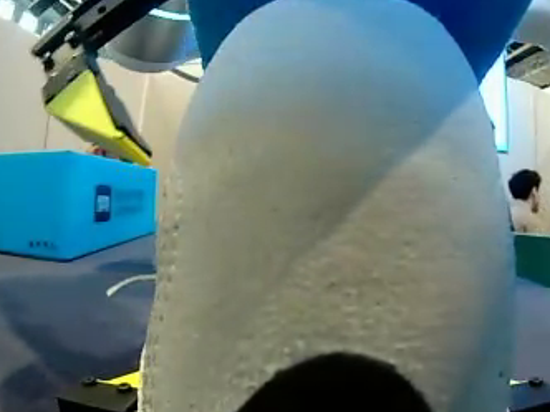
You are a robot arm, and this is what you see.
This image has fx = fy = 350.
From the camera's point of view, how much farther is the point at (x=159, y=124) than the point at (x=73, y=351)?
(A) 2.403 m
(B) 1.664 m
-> (A) 2.403 m
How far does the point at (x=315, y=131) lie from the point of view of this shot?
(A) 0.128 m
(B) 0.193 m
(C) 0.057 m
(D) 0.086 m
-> (C) 0.057 m
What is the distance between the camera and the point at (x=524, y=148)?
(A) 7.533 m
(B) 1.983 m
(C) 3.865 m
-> (B) 1.983 m
